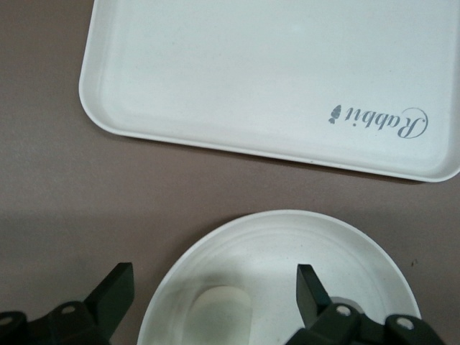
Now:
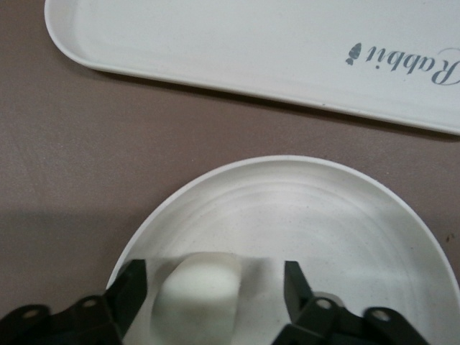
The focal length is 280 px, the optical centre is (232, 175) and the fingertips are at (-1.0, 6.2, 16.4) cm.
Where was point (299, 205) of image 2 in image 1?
[294, 245]
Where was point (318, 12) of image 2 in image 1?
[306, 80]
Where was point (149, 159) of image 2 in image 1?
[168, 208]
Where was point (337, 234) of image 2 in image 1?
[325, 267]
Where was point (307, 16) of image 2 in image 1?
[297, 83]
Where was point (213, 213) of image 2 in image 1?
[224, 253]
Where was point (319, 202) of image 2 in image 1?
[311, 242]
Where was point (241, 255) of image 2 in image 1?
[248, 286]
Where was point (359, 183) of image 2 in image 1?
[343, 229]
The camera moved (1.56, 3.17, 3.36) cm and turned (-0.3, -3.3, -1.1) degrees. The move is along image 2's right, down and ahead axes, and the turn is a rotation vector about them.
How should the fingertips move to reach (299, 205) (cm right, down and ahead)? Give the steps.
Match in image 1: (294, 245)
Lens distortion: small
Without the rotation = (294, 245) rotated by (0.3, 3.3, 1.1) degrees = (310, 246)
Parallax in y = 246 - 205 = 41 px
Pixels from centre = 246 - 175 = 71 px
Depth = (focal length × move down - pixels from centre × move ahead) / parallax = (280 × 3.17 - 71 × 3.36) / 41 = (887.6 - 238.56) / 41 = 649.04 / 41 = 15.8 cm
Right of the camera = (x - centre x) × depth / focal length = (299 - 232) × 15.8 / 280 = 3.8 cm
Down from the camera = (y - centre y) × depth / focal length = (205 - 175) × 15.8 / 280 = 1.7 cm
Offset = (right, down, depth) - fingertips = (3.8, 1.7, 15.8) - (-1.0, 6.2, 16.4) = (4.8, -4.5, -0.6) cm
If I closed now, would that point be between the fingertips? no
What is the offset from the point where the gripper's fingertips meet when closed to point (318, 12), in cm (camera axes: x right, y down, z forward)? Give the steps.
Match in image 1: (306, 80)
Lens distortion: small
Without the rotation = (306, 80) rotated by (0.3, 3.3, 1.1) degrees = (326, 78)
Parallax in y = 78 - 12 = 66 px
Pixels from centre = 78 - 175 = -97 px
Depth = (focal length × move down - pixels from centre × move ahead) / parallax = (280 × 3.17 - (-97) × 3.36) / 66 = (887.6 - (-325.92)) / 66 = 1213.52 / 66 = 18.4 cm
Right of the camera ≈ 5.7 cm
Down from the camera ≈ -10.9 cm
Offset = (right, down, depth) - fingertips = (5.7, -10.9, 18.4) - (-1.0, 6.2, 16.4) = (6.7, -17.1, 2.0) cm
If I closed now, would that point be between the fingertips? no
